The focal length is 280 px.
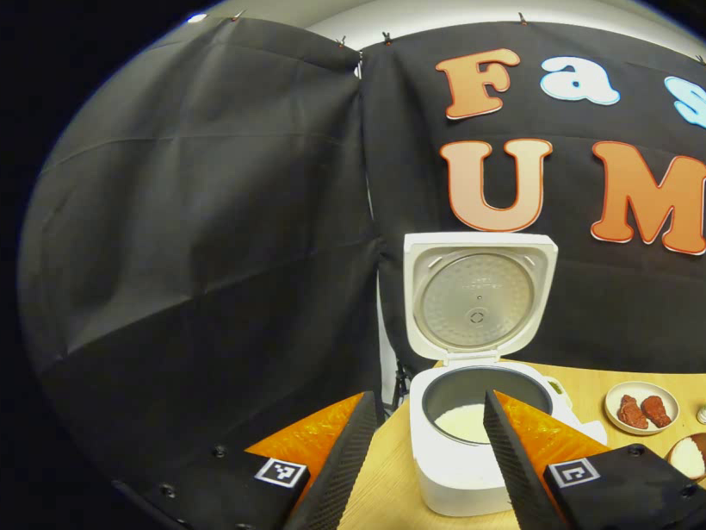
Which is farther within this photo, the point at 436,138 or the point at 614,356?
the point at 436,138

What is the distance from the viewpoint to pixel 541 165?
55.8 centimetres

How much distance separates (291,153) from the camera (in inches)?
27.87

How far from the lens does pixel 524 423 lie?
8.2cm

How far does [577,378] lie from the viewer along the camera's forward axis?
1.536ft

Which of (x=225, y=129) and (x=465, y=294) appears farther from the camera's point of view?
(x=225, y=129)

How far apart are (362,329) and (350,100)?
98.9cm

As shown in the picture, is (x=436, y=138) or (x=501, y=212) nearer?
(x=501, y=212)

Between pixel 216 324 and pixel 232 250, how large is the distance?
0.612 ft

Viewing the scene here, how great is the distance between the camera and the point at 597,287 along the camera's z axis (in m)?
0.500

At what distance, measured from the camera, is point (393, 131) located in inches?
35.04

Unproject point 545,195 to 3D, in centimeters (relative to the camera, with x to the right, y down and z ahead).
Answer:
(48.5, -22.6, 57.1)

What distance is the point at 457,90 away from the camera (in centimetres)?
68.3

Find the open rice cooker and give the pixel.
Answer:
(471, 437)

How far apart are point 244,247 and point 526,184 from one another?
736 mm

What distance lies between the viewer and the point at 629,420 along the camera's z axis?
0.240 metres

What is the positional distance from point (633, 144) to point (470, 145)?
1.579ft

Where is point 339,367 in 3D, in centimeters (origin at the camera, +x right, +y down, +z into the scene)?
(-6.2, 39.6, 89.6)
